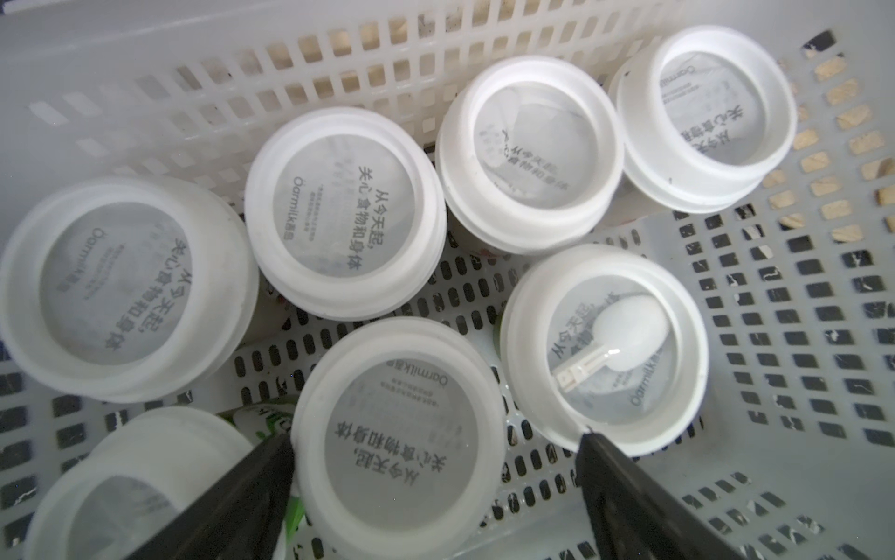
Question: In the wrist-mounted camera's frame, is an up or a down shift needed to point at the white slotted basket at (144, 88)?
Answer: Up

Question: In the wrist-mounted camera's frame, is an up or a down shift needed to point at the small white spoon at (632, 325)?
Answer: Up

Question: Lateral offset, tool tip to the small white spoon at (632, 325)? Report lengths in centimetres. A rough figure will do.
Answer: 7 centimetres right

Question: How far is the white slotted basket beyond where the jaws currently end, along the gripper axis? Report lengths in centimetres. A rough figure will do.
Answer: 5 centimetres

